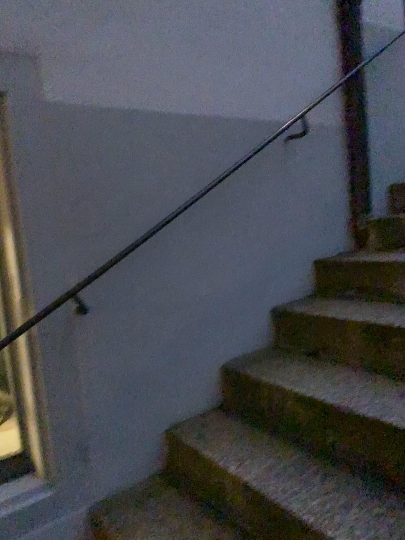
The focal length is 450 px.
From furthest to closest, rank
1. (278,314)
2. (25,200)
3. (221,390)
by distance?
(278,314), (221,390), (25,200)

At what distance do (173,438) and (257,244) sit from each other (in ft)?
3.02

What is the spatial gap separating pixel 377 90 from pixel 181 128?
4.39ft

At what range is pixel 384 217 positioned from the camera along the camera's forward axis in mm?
2357

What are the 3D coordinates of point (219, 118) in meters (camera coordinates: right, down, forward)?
(0.08, -0.63, 1.94)

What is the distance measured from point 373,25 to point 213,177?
1.55m

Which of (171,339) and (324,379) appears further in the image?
(171,339)

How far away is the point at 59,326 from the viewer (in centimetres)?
151

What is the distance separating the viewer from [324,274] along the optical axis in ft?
7.11

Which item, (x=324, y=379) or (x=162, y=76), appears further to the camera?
(x=162, y=76)

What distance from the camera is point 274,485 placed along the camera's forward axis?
4.34ft

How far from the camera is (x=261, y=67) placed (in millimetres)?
2086

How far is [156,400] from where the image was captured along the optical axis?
1750 mm

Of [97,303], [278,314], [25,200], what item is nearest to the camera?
[25,200]

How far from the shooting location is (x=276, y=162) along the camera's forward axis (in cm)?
216

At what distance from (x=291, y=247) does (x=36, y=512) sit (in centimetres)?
153

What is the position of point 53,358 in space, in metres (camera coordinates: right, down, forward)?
(-0.50, 0.32, 1.50)

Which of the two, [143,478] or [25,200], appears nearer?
[25,200]

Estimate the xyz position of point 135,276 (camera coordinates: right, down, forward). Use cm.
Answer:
(-25, 5, 168)

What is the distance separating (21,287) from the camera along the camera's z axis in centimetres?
146

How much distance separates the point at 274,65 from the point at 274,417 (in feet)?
5.20

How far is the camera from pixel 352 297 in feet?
6.77

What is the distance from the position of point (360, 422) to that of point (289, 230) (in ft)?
3.60
